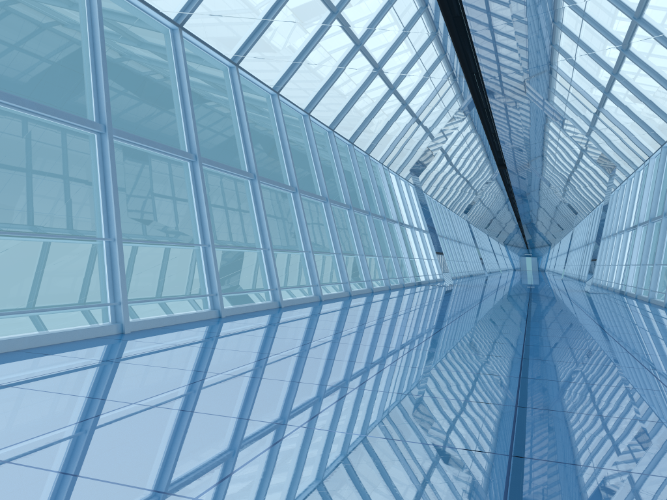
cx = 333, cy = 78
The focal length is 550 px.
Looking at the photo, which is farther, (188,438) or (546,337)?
(546,337)

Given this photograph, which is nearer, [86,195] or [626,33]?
[626,33]

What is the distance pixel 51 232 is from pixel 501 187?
38.5 metres

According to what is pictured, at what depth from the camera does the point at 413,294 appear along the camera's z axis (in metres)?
14.3

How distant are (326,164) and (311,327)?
27.6 metres

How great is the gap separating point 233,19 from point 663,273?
2441 cm

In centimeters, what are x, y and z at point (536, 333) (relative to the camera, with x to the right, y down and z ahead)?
(254, 320, 690)

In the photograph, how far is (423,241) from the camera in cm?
2096

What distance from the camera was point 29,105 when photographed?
18.6ft

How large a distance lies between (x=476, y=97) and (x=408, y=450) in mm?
8031

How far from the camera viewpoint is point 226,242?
3483 centimetres

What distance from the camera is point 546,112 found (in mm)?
11177

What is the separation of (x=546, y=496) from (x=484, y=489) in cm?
22

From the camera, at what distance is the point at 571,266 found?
118 feet

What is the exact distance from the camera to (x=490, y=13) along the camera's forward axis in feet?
21.3

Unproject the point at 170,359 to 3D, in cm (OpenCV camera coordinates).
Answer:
(-130, 225, 441)

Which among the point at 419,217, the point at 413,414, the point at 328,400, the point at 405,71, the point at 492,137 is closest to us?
the point at 413,414

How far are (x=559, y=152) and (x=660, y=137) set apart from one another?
2979 millimetres

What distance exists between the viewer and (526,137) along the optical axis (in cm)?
1298

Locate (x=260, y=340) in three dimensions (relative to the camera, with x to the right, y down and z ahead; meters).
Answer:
(-0.74, 2.66, 5.60)

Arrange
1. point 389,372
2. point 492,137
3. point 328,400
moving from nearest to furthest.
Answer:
1. point 328,400
2. point 389,372
3. point 492,137

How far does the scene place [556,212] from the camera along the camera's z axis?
34135mm

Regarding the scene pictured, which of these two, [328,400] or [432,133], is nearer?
[328,400]
